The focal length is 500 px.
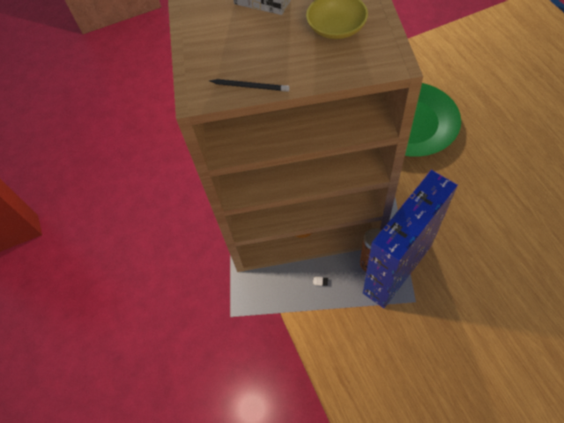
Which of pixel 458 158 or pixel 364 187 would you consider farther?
pixel 458 158

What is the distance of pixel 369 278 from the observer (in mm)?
1033

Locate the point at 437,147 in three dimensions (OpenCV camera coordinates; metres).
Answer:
(0.405, -0.166, 1.289)

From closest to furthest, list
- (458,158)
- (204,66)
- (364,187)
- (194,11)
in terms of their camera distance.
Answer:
1. (204,66)
2. (194,11)
3. (364,187)
4. (458,158)

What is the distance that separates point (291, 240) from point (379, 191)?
261 millimetres

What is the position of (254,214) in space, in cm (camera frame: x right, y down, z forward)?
(-6.0, 0.7, 107.6)

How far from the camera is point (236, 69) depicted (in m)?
0.735

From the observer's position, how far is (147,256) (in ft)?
7.444

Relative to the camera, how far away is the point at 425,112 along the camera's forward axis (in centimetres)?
136.7

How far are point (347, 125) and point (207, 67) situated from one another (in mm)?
252

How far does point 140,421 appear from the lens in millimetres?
1919

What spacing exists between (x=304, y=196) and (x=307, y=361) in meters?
0.375

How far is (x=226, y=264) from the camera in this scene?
2219mm

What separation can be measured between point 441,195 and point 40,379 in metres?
1.835

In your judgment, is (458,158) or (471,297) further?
(458,158)

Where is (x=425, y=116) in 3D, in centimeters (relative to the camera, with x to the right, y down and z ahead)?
(39.4, -26.0, 135.9)

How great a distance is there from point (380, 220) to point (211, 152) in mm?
433

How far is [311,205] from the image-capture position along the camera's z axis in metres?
1.076

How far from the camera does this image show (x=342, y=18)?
0.766 metres

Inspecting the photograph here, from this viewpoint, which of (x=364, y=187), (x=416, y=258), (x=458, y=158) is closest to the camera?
(x=364, y=187)

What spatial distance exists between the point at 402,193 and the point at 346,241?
203mm

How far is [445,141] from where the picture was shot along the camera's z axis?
1.298m
